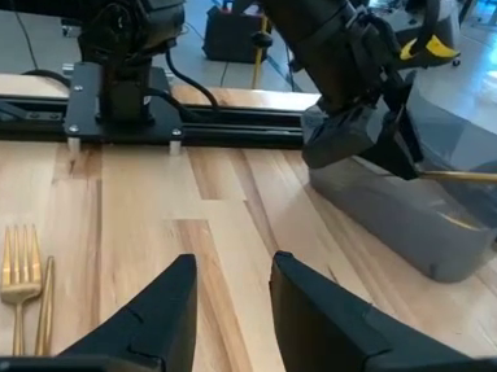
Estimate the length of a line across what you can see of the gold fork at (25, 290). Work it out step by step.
Physical span ≈ 2.6 cm
Edge pixels: (0, 290), (40, 290)
Apparent span = 40 - 0 = 40 px
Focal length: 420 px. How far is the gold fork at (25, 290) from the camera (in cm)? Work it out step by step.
Distance = focal length × physical span / apparent span = 420 × 2.6 / 40 = 27.3 cm
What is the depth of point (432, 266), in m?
0.348
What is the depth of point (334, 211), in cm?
41.4
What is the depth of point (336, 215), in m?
0.410
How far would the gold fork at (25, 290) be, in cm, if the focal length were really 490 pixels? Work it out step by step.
Distance = focal length × physical span / apparent span = 490 × 2.6 / 40 = 31.9 cm
